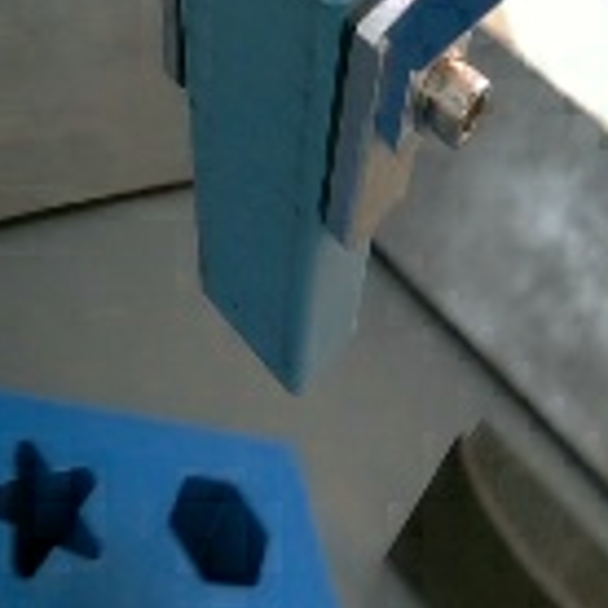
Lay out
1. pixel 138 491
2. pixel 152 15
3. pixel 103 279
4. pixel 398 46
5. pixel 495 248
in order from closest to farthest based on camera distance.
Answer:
pixel 398 46
pixel 138 491
pixel 103 279
pixel 152 15
pixel 495 248

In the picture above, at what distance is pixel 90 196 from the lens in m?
0.449

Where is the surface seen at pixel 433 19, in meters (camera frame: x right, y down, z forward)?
(0.019, -0.031, 0.101)

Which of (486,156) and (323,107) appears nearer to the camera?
(323,107)

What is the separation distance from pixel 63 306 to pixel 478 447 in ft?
0.862

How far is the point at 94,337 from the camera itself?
1.258ft

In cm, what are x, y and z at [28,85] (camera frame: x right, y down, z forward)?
(-17.0, -10.1, 40.9)

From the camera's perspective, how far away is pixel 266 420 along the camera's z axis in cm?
41.2

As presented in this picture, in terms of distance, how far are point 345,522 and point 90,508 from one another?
0.178 m

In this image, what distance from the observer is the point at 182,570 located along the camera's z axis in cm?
25.3

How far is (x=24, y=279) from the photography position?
15.12 inches

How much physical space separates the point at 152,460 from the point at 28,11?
250 mm

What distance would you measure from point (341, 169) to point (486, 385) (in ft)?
1.554

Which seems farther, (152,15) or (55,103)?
(152,15)

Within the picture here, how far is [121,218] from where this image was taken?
467mm

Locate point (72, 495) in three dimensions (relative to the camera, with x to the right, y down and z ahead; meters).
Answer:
(-0.089, 0.056, 0.261)

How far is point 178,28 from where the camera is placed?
0.132m

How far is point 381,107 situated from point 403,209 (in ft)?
1.702

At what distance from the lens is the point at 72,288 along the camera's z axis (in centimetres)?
39.8

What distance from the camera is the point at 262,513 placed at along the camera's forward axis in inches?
11.42

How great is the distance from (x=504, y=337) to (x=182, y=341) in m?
0.287

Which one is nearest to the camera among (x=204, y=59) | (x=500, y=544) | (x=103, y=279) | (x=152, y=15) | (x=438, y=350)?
(x=204, y=59)

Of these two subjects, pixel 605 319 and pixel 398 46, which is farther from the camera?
pixel 605 319
